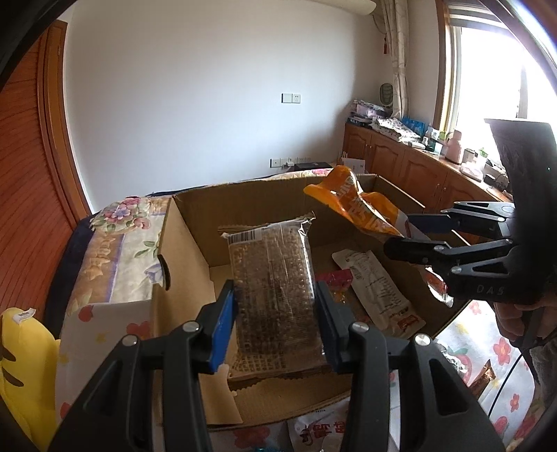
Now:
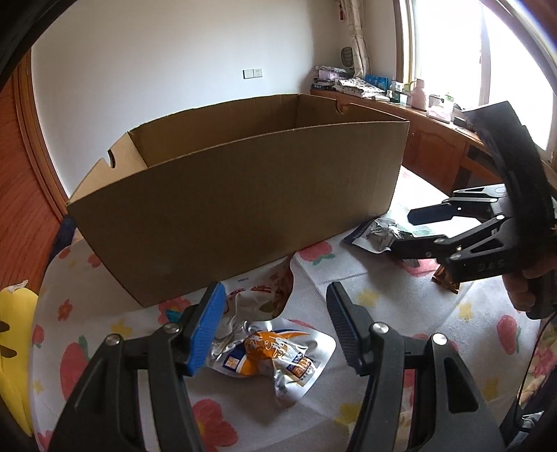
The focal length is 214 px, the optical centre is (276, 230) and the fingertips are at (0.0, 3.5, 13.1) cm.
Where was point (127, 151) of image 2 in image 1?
[176, 231]
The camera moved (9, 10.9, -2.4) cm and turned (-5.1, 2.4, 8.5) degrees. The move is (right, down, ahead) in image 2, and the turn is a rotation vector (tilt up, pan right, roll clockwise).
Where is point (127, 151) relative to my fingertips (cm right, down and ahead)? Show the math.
In image 1: (176, 231)
Lens distortion: too large to triangulate
Estimated depth ≈ 22.5 cm
Right of the camera ≈ -20.2 cm
Down from the camera ≈ -10.8 cm
Offset = (right, down, depth) - fingertips = (-20.2, -10.8, 22.5) - (0.0, 3.5, 13.1) = (-20.2, -14.3, 9.4) cm
Would the fingertips close on that exact spot? no
